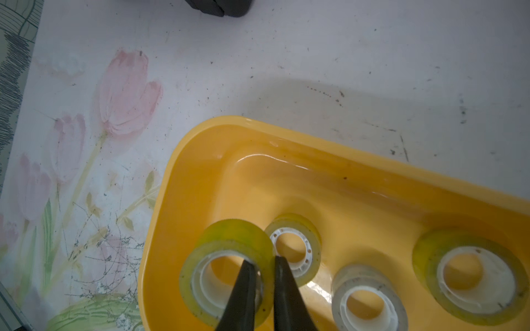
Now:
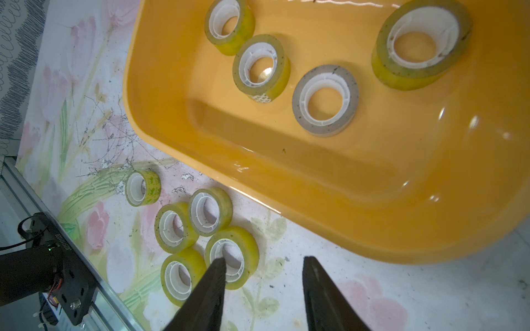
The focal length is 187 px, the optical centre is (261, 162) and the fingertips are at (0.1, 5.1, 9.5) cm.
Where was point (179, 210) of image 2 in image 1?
out of view
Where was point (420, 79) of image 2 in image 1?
[475, 322]
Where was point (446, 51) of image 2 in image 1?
[503, 302]
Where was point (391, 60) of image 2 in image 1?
[442, 295]
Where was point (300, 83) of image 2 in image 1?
[340, 283]
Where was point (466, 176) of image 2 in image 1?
out of view
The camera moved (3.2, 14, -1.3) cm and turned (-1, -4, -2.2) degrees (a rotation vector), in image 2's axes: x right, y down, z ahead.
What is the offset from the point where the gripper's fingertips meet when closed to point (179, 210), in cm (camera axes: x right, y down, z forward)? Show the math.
In image 1: out of view, so can't triangulate
Depth by eye ~ 19.1 cm
Right of the camera ~ -8.5 cm
Down from the camera ~ 4.5 cm
From the fingertips = (right, down, depth) - fingertips = (-8.5, 4.5, 19.1) - (0.1, 5.1, 9.5) = (-8.6, -0.6, 9.6) cm
Between the fingers? no
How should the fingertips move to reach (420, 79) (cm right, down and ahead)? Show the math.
In image 1: (475, 322)
Lens distortion: small
Without the rotation = (475, 322) rotated by (1, 4, 2.2) degrees = (497, 339)
Shift in y = 339 - 79 = 260 px
Pixels from centre = 339 - 162 = 177 px
Depth = (focal length * move down - pixels from centre * move ahead) / shift = (187 * 14 - 177 * (-1.3)) / 260 = (2618 - (-230.1)) / 260 = 2848.1 / 260 = 11.0 cm
Right of the camera ~ 9.4 cm
Down from the camera ~ -4.6 cm
From the fingertips = (right, down, depth) - fingertips = (9.4, -4.6, 11.0) - (0.1, 5.1, 9.5) = (9.3, -9.7, 1.5) cm
Between the fingers? no
